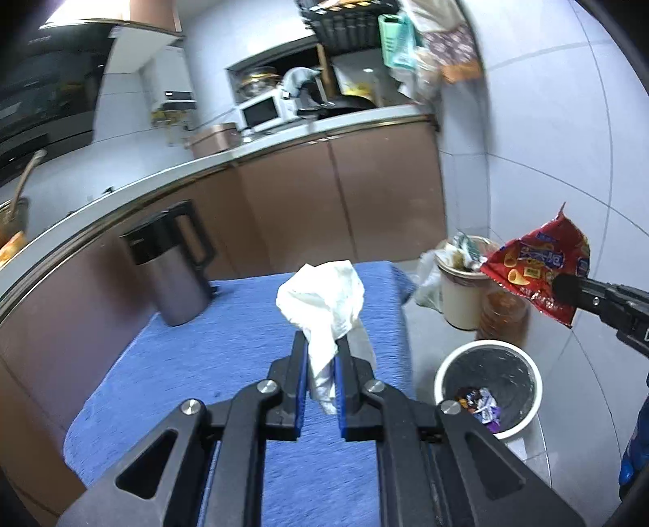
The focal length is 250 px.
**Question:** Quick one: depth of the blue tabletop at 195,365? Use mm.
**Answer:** 364 mm

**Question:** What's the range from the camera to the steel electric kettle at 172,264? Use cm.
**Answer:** 45.2 cm

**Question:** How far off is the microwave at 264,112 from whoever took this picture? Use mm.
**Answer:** 1325 mm

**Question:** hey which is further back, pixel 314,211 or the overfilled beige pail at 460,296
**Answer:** pixel 314,211

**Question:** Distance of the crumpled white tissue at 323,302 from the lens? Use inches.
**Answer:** 4.6 in

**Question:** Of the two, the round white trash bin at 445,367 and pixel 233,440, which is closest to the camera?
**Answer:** pixel 233,440

